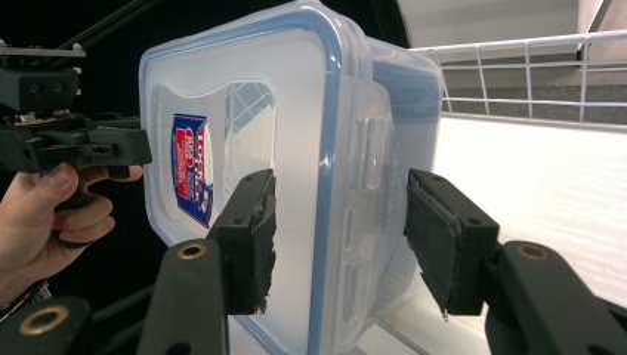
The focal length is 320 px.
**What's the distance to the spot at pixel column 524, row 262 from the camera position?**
around 6.2 centimetres

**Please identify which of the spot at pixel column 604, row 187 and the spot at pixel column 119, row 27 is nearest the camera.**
the spot at pixel column 604, row 187

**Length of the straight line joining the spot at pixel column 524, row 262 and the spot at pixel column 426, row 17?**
around 182.4 centimetres

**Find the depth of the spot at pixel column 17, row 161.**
around 21.5 centimetres

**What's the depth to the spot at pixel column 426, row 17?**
around 160.3 centimetres

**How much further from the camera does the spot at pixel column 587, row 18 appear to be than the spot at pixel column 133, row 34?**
around 34.6 centimetres

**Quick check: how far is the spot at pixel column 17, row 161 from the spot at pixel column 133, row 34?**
around 97.1 centimetres

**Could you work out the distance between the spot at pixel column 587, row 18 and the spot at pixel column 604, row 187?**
around 171.3 centimetres

